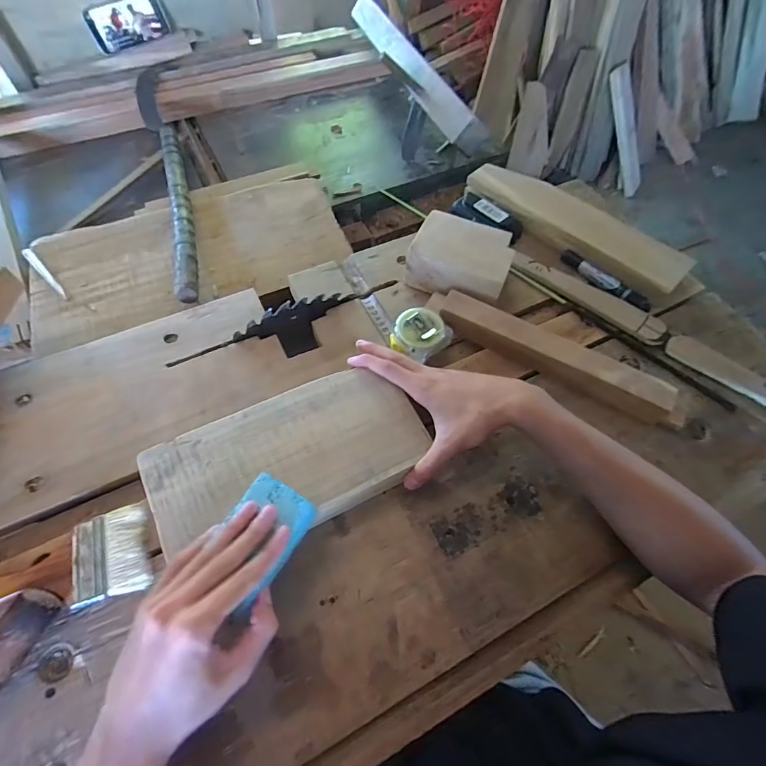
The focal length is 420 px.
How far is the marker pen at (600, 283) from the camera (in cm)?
57.8
